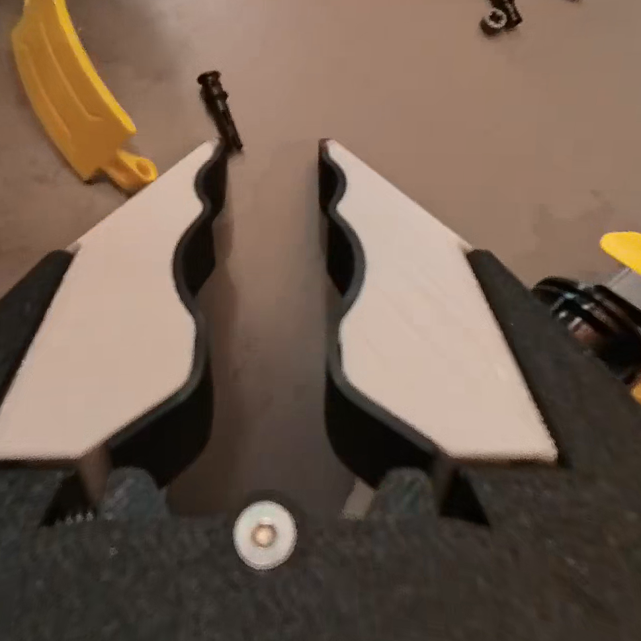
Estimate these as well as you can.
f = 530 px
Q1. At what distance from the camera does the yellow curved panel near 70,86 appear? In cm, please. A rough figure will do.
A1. 12 cm

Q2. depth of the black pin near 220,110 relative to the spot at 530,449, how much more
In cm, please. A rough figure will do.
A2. 7 cm

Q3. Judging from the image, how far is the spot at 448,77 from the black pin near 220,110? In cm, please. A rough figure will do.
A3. 7 cm

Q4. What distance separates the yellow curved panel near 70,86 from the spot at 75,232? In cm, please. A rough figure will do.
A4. 4 cm

